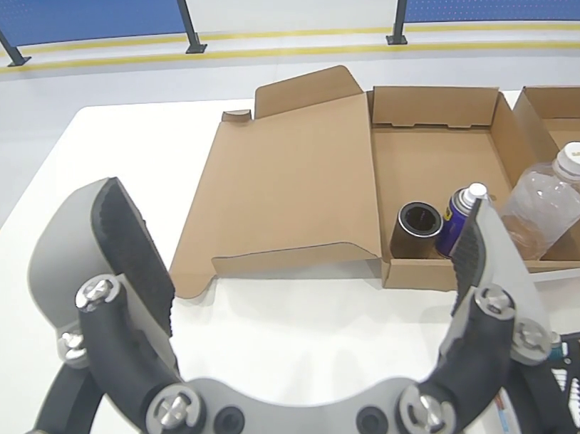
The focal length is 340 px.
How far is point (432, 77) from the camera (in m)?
2.090
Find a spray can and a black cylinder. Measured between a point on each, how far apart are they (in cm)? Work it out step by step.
Spray can: pixel (460, 203), depth ~ 36.8 cm
Black cylinder: pixel (419, 223), depth ~ 40.9 cm
Gap across the image ~ 4.1 cm
Depth gap = 40.9 - 36.8 = 4.1 cm
Straight-line distance = sqrt(gap across the image**2 + depth gap**2) = sqrt(4.1**2 + 4.1**2) = 5.8 cm
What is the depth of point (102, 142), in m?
0.620
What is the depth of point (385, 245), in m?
0.447
